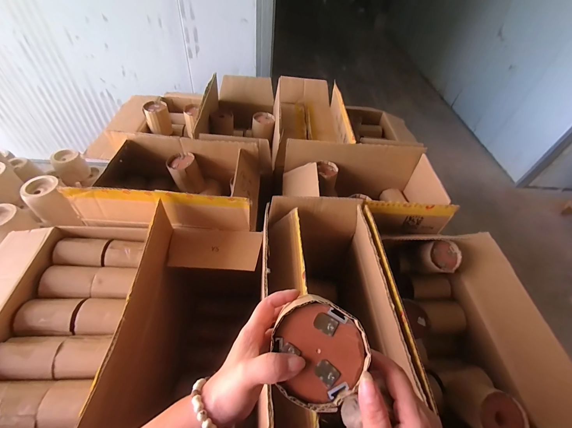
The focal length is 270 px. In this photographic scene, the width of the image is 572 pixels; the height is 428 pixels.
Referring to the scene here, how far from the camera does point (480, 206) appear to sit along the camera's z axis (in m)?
1.821

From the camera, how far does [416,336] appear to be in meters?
0.567

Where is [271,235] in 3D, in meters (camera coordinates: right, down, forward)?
(-0.040, 0.059, 0.737)

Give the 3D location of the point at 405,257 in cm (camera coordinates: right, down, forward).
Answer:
(34.4, 12.6, 78.0)

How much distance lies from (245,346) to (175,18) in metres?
1.449

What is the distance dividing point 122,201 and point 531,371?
3.193ft

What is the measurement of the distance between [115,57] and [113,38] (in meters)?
0.082

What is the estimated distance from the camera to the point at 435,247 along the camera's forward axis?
69.7cm

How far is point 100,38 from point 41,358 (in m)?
1.374

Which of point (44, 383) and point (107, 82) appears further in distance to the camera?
point (107, 82)

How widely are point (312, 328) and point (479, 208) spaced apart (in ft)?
6.542

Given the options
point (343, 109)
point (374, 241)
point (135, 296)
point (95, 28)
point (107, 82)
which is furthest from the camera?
point (107, 82)

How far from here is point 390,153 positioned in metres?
0.873

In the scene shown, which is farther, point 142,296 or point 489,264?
point 489,264

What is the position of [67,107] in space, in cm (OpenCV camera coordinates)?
(-116.7, -57.0, 145.2)

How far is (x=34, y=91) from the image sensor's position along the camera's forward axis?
1431 mm

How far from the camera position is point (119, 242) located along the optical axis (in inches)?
28.73

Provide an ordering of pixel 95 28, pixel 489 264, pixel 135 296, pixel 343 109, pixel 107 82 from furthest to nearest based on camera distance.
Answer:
pixel 107 82
pixel 95 28
pixel 343 109
pixel 489 264
pixel 135 296

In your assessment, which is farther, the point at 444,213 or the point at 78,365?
the point at 444,213

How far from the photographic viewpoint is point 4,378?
51.7 cm

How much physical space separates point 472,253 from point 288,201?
0.490 metres

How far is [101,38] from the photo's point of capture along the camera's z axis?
4.148 feet

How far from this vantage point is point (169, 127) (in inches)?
41.55
